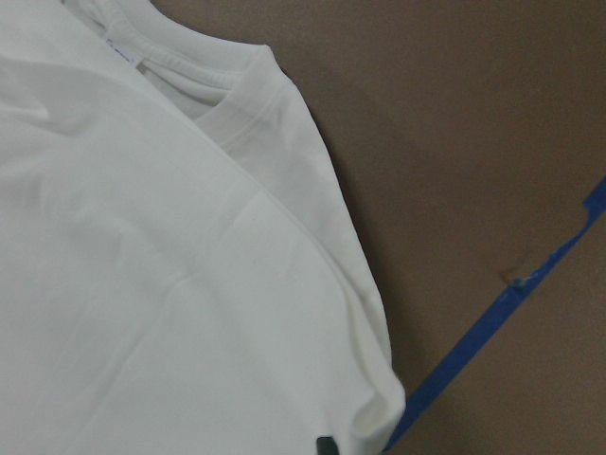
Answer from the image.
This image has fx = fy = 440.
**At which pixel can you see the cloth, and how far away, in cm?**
(142, 284), 25.5 centimetres

